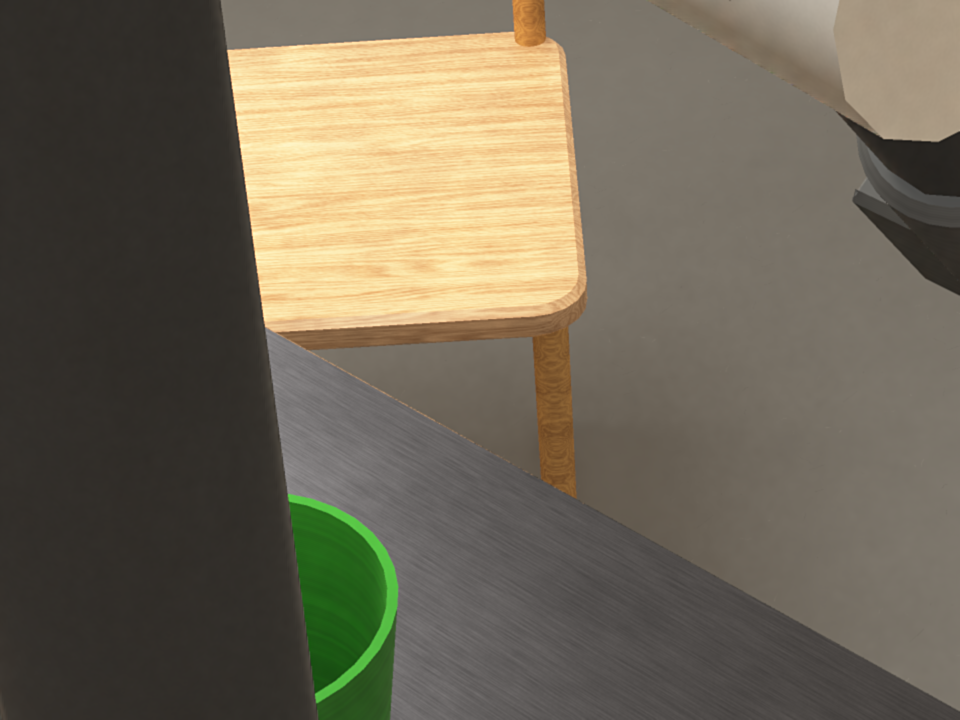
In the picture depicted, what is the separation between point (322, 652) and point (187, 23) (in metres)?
0.390

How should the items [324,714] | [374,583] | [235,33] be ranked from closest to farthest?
[324,714] < [374,583] < [235,33]

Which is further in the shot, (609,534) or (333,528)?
(609,534)

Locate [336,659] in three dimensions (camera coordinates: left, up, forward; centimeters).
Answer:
(4.3, -8.9, 64.2)

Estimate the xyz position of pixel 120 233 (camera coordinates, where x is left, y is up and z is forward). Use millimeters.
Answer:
(47, 16, 282)

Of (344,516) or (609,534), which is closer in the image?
(344,516)

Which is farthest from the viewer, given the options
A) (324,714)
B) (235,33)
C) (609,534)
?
(235,33)

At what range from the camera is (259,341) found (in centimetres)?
32.0

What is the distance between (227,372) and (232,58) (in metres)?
1.665

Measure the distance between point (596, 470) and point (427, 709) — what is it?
1.482 meters

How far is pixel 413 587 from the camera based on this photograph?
737 millimetres

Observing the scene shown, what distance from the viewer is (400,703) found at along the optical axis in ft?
2.284

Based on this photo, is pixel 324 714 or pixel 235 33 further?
pixel 235 33

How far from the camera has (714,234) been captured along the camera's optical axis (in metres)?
2.473

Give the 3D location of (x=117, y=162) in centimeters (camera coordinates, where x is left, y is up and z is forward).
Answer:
(4.6, 2.5, 27.7)

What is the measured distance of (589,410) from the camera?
2.243 meters

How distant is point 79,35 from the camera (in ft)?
0.865

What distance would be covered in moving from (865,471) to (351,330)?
0.712 metres

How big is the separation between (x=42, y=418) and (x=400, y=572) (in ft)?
1.484

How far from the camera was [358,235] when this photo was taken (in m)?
1.713

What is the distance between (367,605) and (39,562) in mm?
306

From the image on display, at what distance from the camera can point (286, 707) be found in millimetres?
354

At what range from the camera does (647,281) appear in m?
2.411
